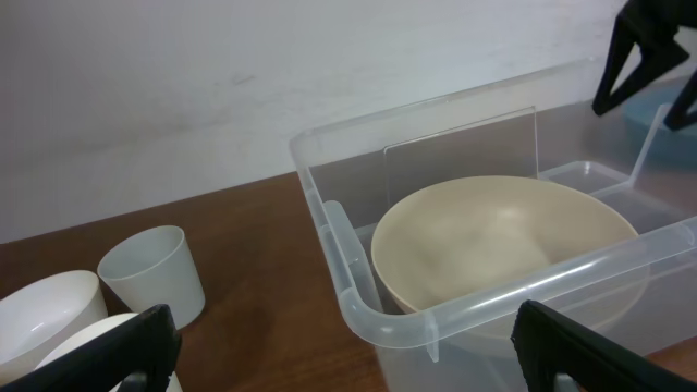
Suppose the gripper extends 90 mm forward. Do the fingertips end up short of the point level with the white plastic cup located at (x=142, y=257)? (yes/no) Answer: yes
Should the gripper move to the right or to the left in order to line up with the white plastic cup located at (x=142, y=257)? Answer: left
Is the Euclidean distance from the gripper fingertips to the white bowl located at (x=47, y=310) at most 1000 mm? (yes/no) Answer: yes
